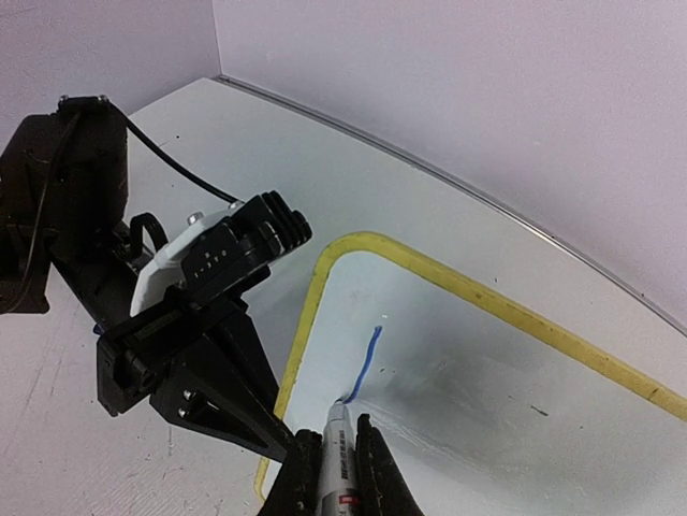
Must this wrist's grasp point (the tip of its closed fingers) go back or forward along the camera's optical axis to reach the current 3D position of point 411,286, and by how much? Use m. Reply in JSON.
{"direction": "forward", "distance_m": 0.021}

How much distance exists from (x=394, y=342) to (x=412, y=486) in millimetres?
76

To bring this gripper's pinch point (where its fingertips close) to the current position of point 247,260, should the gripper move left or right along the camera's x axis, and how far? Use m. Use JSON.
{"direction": "left", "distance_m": 0.035}

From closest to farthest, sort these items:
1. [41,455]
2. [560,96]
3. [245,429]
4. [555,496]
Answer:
1. [555,496]
2. [245,429]
3. [41,455]
4. [560,96]

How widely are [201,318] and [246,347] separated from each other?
2.8 cm

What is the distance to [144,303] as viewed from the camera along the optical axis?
162mm

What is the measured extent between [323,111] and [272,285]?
1.167 ft

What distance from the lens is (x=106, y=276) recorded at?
0.181 meters

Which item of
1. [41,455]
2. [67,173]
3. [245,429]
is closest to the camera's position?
[67,173]

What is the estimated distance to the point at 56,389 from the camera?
0.271 m

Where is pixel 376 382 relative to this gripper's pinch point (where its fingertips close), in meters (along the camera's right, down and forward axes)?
(0.013, -0.004, 0.040)

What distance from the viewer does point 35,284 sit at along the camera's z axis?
177mm

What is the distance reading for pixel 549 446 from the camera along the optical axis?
104mm

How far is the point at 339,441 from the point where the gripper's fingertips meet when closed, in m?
0.013

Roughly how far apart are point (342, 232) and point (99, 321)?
10.58 inches

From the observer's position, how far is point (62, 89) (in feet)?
1.528

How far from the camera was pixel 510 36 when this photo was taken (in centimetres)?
31.9

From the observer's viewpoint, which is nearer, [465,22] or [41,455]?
[41,455]

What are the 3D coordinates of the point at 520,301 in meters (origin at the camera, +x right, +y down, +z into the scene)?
(0.191, 0.045, 0.349)

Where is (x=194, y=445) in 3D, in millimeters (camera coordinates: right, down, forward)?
(-113, 151, 257)

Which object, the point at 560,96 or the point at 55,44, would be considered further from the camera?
the point at 55,44

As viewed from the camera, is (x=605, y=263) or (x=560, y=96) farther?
(x=605, y=263)

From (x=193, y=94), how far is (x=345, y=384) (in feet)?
2.130

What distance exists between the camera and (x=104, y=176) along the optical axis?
6.43 inches

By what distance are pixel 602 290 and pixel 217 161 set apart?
20.50 inches

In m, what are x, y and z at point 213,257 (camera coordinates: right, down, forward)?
(-0.047, 0.000, 0.137)

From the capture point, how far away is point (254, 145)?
499 mm
